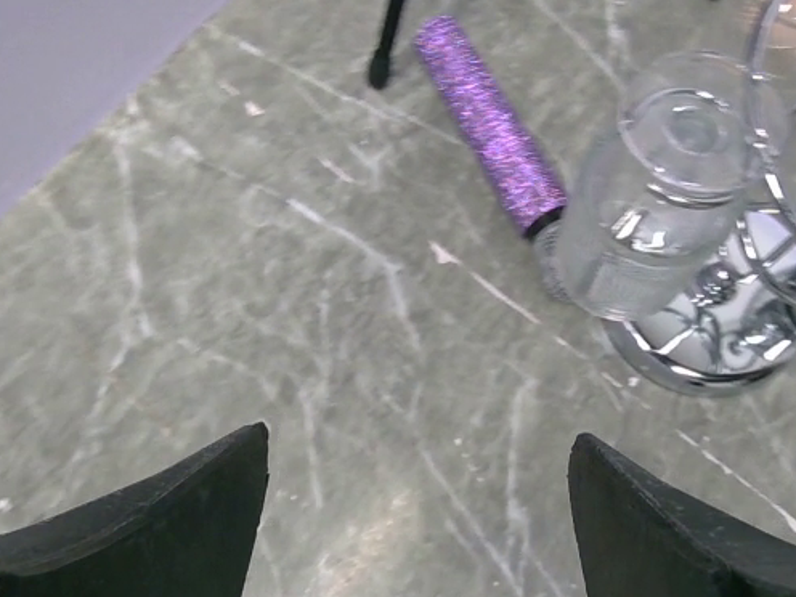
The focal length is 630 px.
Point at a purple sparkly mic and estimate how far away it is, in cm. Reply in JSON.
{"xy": [528, 188], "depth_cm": 43.0}
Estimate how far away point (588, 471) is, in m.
0.129
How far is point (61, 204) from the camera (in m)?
0.480
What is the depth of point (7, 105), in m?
0.437
